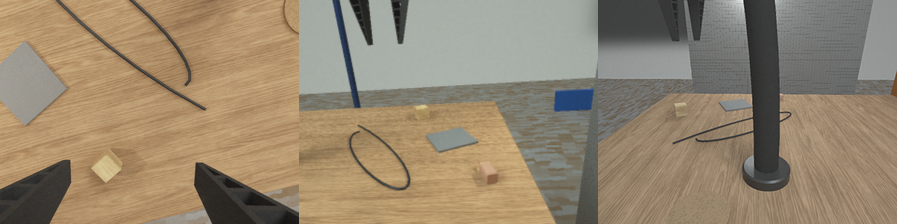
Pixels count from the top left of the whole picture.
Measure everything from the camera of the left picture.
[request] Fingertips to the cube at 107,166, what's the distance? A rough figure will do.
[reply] 22cm away.
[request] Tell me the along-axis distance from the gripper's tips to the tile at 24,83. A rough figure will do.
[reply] 23cm forward.
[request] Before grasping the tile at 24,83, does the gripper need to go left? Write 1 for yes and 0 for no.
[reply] 1
